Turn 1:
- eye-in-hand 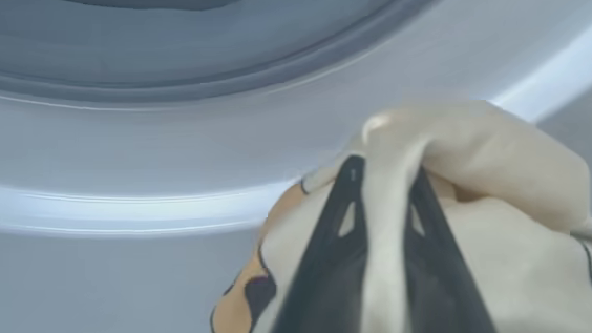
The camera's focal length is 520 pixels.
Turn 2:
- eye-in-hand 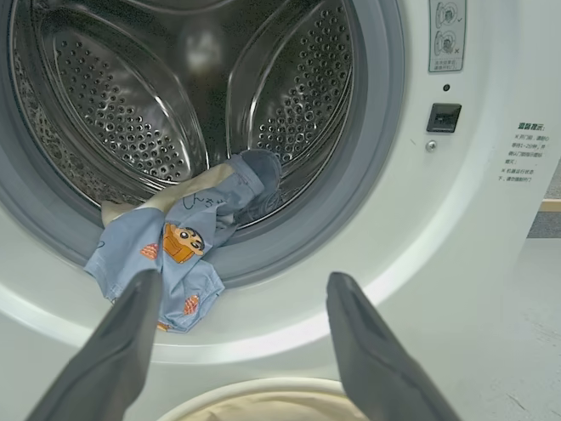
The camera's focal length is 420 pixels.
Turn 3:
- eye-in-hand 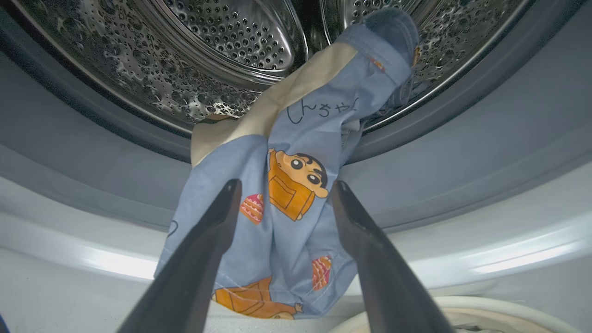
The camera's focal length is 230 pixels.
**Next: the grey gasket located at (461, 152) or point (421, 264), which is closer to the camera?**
The grey gasket located at (461, 152).

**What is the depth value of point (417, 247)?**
Approximately 167 millimeters.

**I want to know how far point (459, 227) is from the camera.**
Approximately 143 millimeters.

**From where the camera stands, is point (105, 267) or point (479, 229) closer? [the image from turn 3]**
Point (479, 229).

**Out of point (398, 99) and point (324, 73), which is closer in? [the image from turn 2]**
Point (398, 99).

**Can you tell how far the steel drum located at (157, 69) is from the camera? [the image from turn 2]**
Approximately 620 millimeters.

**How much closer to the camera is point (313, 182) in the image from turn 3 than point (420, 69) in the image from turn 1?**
91 millimeters.

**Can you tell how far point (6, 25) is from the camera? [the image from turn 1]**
Approximately 214 millimeters.

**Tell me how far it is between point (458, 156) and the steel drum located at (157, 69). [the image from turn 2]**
Approximately 456 millimeters.

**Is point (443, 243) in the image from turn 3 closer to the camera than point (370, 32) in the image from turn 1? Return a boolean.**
True

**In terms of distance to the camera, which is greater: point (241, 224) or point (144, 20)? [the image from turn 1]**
Point (241, 224).

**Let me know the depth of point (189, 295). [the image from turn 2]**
Approximately 375 millimeters.

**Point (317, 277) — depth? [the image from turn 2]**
Approximately 395 millimeters.

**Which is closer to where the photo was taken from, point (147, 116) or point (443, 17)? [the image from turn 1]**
Point (443, 17).

